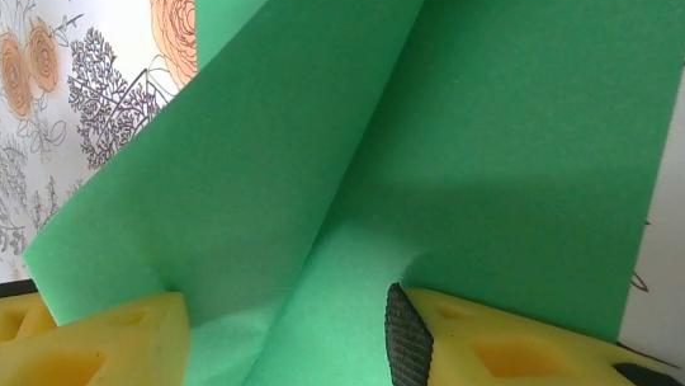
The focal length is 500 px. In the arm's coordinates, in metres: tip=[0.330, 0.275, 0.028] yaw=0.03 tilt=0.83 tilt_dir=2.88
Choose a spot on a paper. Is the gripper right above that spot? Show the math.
Paper: at (497, 183)
Going straight down, the gripper lands at: (342, 281)
Gap right in the picture ≈ 0.030 m
Gap up in the picture ≈ 0.029 m
Picture right, in the arm's axes = (cos(yaw), sin(yaw)) = (cos(0.03), sin(0.03)) = (1.000, 0.030)
Picture up, in the arm's axes = (-sin(yaw), cos(yaw)) = (-0.030, 1.000)
Move = gap right × picture right + gap up × picture up = 0.030 × (1.000, 0.030) + 0.029 × (-0.030, 1.000) = (0.029, 0.030) m
Target = tip + move = (0.330, 0.275) + (0.029, 0.030) = (0.359, 0.305) m
Distance to move = √(0.029² + 0.030²) = 0.042 m
Lined up (within 0.02 m)? 0.042 ≥ 0.02, so no
